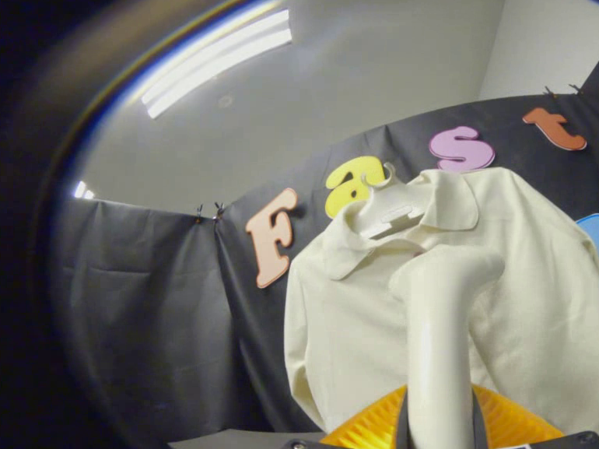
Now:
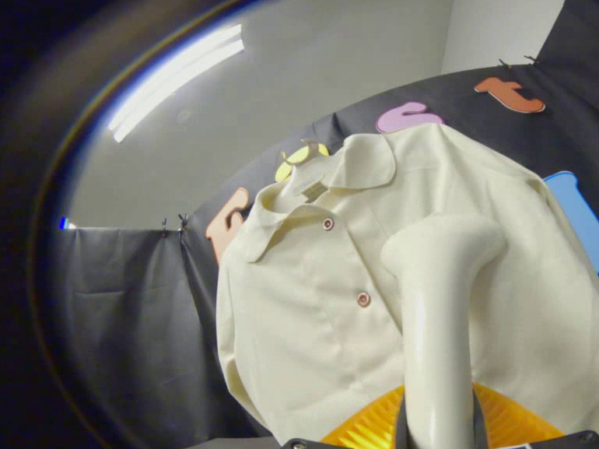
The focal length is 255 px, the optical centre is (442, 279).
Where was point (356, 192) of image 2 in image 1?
[443, 232]
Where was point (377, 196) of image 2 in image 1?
[462, 239]
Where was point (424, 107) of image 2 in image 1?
[475, 134]
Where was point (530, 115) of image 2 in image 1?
[572, 152]
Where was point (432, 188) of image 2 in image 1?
[508, 239]
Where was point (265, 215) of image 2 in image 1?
[354, 238]
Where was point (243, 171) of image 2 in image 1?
[290, 170]
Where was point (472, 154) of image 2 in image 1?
[539, 208]
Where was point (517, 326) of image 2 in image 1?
[562, 355]
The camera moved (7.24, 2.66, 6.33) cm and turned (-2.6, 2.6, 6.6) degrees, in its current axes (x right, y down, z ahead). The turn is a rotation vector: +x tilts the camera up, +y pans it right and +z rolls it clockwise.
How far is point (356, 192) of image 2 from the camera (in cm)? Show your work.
Same point in image 1: (443, 232)
Lens distortion: too large to triangulate
Depth ~ 25.2 cm
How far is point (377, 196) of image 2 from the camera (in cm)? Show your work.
Same point in image 1: (462, 239)
Lens distortion: too large to triangulate
Depth ~ 25.2 cm
